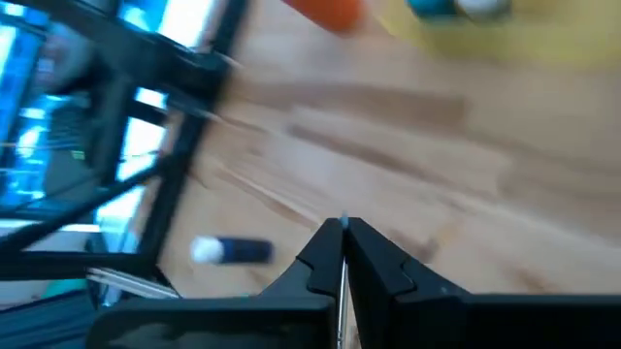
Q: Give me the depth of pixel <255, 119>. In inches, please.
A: ~19.5 inches.
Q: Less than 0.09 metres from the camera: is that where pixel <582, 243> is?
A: No.
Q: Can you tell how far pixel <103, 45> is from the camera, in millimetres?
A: ~485 millimetres.
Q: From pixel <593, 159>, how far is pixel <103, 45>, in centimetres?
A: ~62.2 centimetres.
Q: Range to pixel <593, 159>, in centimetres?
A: ~22.4 centimetres.
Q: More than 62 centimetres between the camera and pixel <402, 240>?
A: No.
